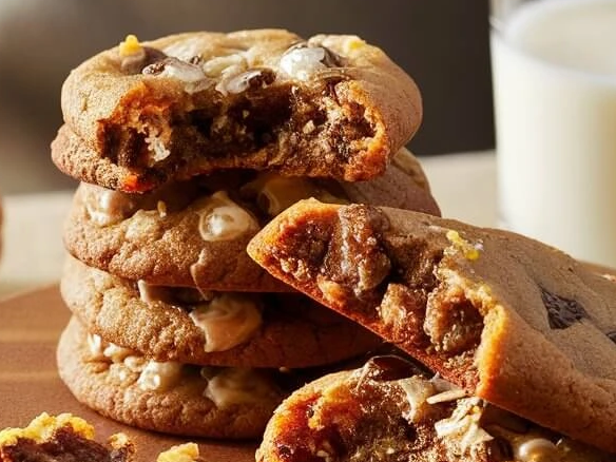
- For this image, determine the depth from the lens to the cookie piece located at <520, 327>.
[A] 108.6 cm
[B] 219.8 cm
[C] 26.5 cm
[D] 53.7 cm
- D
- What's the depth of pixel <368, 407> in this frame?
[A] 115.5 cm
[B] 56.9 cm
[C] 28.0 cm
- B
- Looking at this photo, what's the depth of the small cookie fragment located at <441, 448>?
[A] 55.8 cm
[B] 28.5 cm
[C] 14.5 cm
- A
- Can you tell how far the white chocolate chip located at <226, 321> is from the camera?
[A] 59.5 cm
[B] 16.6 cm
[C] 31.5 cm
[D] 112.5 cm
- A
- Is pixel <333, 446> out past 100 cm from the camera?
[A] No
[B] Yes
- A
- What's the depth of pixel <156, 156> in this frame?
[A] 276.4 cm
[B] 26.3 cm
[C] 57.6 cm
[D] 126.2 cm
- C
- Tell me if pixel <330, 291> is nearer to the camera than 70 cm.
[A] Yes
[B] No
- A
